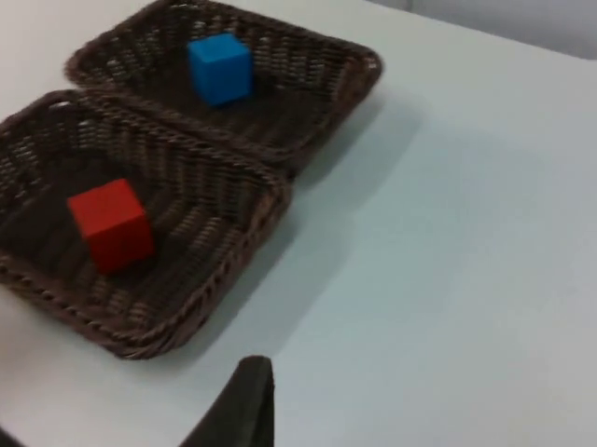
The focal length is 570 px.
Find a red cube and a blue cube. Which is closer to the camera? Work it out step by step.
Red cube: pixel (112, 223), depth ≈ 44.4 cm
Blue cube: pixel (220, 67), depth ≈ 58.4 cm
Comparison: 44.4 < 58.4
Closer to the camera: red cube
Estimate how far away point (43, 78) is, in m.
0.688
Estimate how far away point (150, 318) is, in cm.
44.5
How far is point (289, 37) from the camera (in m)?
0.613
